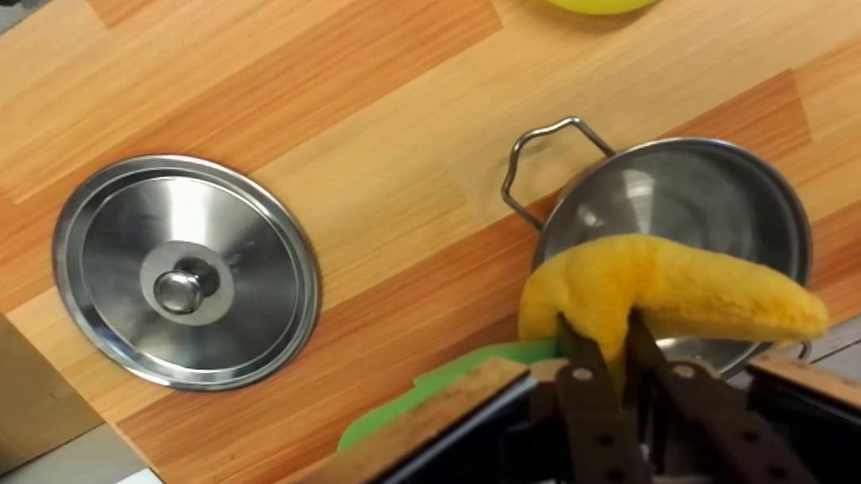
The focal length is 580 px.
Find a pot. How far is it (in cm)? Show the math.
Pixel: (707, 191)
Opposite edges: (501, 189), (802, 208)
Span in pixels = √((802 − 501)² + (208 − 189)²) = 302 px
Actual span ≈ 10.6 cm
Distance from the camera = focal length × actual span / span in pixels = 580 × 10.6 / 302 = 20.4 cm
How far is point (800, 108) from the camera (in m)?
0.217
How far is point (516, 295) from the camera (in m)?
0.243
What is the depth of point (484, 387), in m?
0.117
